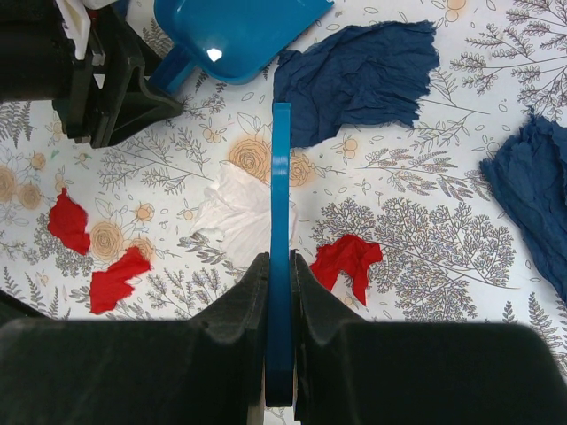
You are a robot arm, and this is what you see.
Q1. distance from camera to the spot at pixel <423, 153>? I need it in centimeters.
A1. 27.2

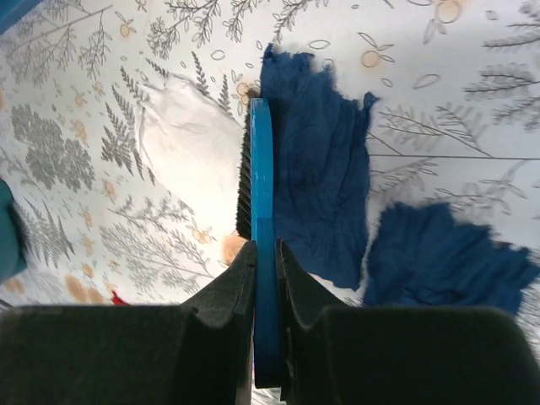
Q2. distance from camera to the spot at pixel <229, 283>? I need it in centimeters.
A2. 9.6

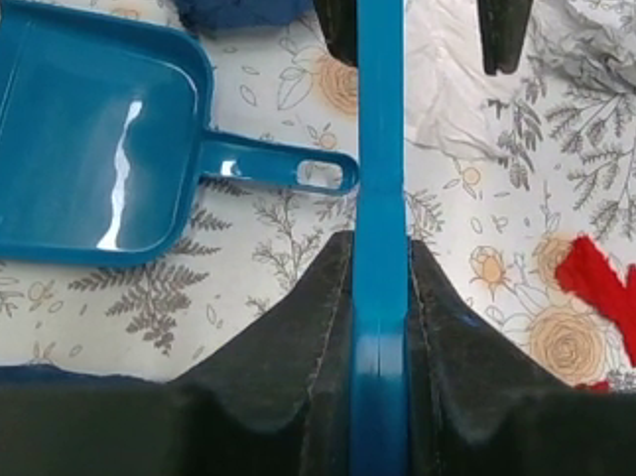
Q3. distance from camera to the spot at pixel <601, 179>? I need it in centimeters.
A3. 40.1

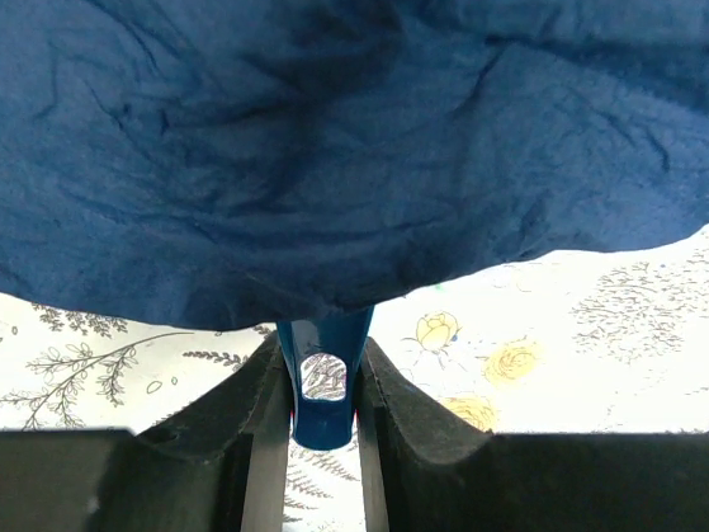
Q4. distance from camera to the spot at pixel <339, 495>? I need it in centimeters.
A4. 24.2

